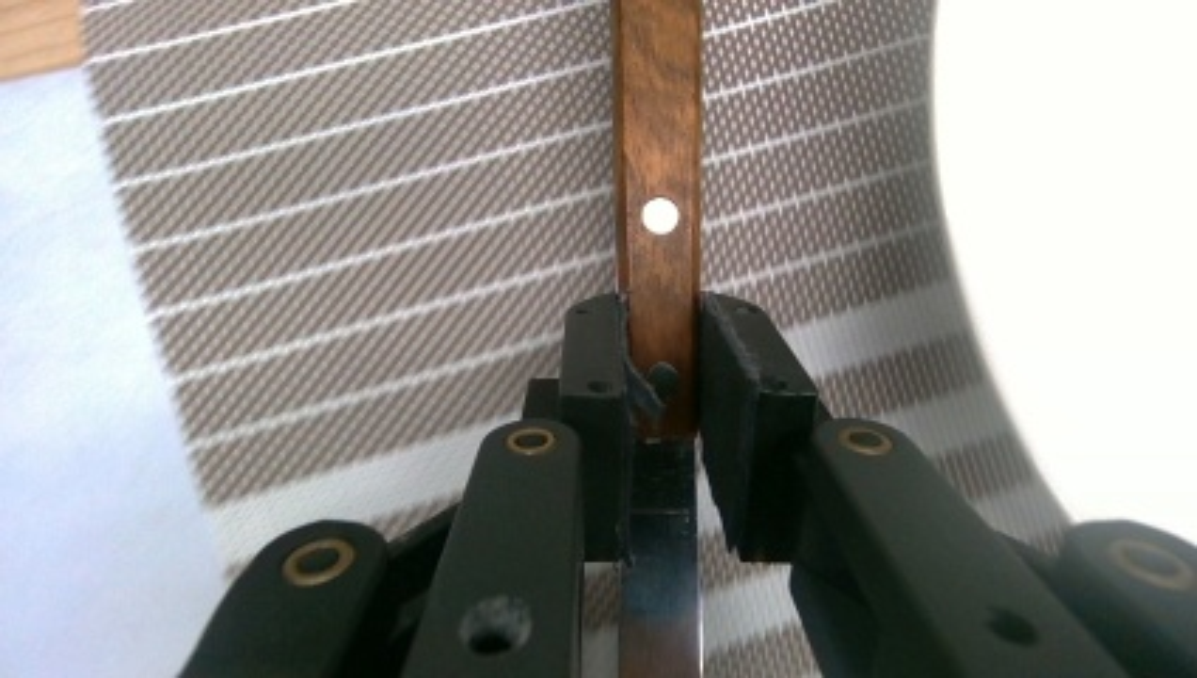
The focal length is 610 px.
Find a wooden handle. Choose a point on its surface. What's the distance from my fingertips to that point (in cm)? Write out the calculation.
Where the fingertips would meet: pixel (654, 374), depth ~ 11.2 cm
Wooden handle: pixel (662, 173), depth ~ 9.8 cm
Ahead = object depth - fingertip depth = 9.8 - 11.2 = -1.4 cm
Right of the fingertips ~ 0.0 cm
Down from the fingertips ~ -3.3 cm
Distance = sqrt(ahead**2 + right**2 + down**2) = sqrt((-1.4)**2 + 0.0**2 + (-3.3)**2) = 3.6 cm
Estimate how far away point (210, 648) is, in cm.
4.9
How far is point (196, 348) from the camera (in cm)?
11.6
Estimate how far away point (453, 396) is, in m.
0.119
